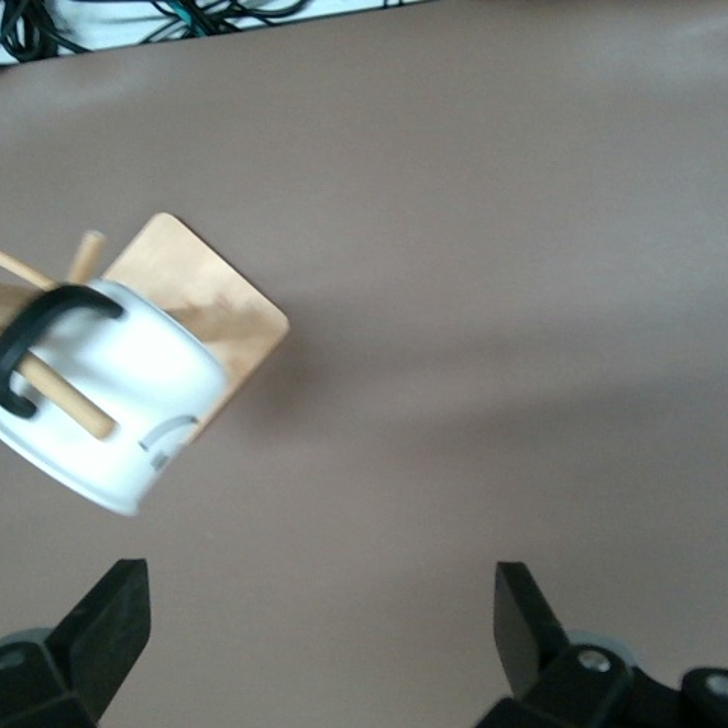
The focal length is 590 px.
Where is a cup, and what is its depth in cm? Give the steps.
Location: (117, 348)
Endpoints: (11, 322), (179, 448)
Size in pixels = sqrt((179 - 11)^2 + (448 - 322)^2) = 210 px
Actual size: about 9.6 cm
Depth = focal length * actual size / size in pixels = 590 * 9.6 / 210 = 27.0 cm
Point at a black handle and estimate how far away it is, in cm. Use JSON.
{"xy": [62, 299], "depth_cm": 23.6}
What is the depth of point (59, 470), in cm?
25.9
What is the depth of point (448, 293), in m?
0.556
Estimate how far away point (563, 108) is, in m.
0.548
